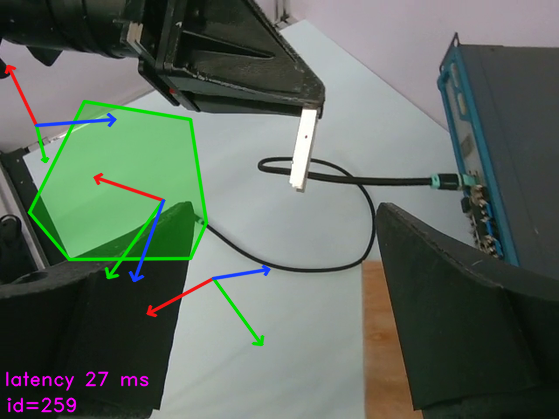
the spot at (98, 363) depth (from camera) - 81 millimetres
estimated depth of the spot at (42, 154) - 711 millimetres
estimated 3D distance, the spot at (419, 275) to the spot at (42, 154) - 829 millimetres
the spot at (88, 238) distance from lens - 590 millimetres
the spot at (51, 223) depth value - 598 millimetres
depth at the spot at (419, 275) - 107 millimetres
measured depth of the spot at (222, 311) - 533 millimetres
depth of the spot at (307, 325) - 520 millimetres
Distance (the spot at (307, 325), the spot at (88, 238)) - 404 millimetres
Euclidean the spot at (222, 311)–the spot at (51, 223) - 350 millimetres
